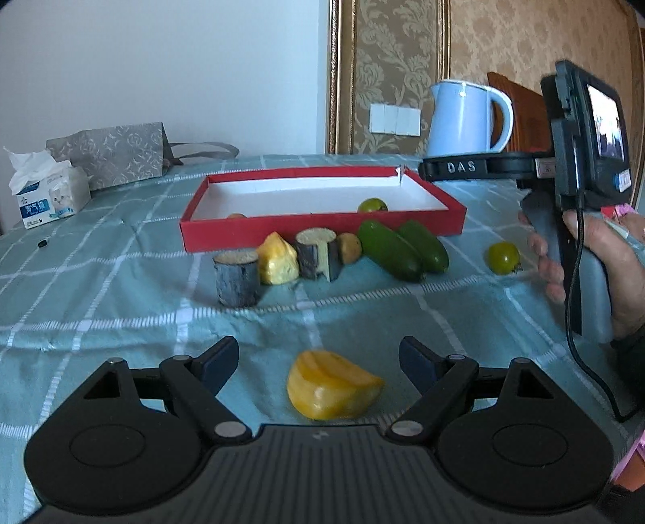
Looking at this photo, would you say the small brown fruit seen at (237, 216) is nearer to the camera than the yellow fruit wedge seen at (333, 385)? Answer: no
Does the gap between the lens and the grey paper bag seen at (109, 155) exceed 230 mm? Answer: yes
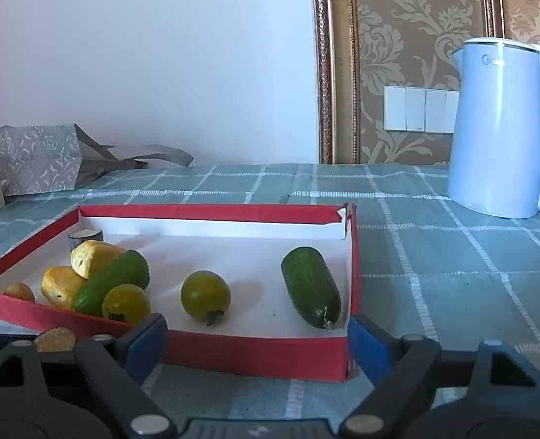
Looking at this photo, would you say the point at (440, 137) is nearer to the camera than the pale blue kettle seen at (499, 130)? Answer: no
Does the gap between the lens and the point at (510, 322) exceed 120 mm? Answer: yes
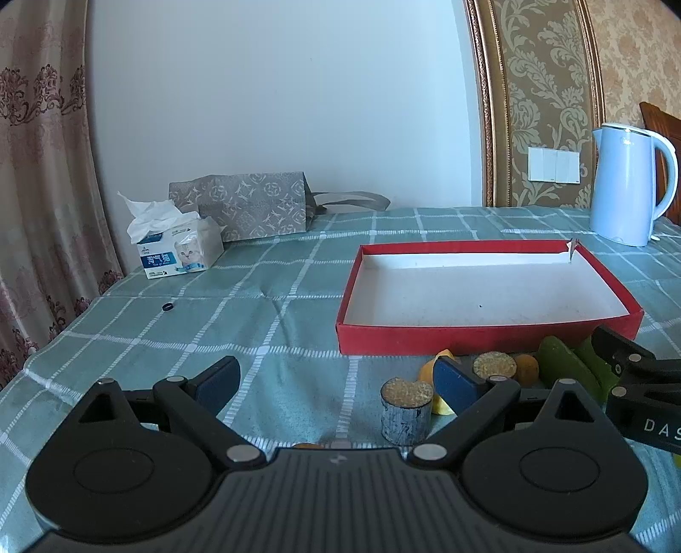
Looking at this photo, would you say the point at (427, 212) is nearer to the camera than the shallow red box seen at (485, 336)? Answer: no
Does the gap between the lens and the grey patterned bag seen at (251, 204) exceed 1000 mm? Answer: no
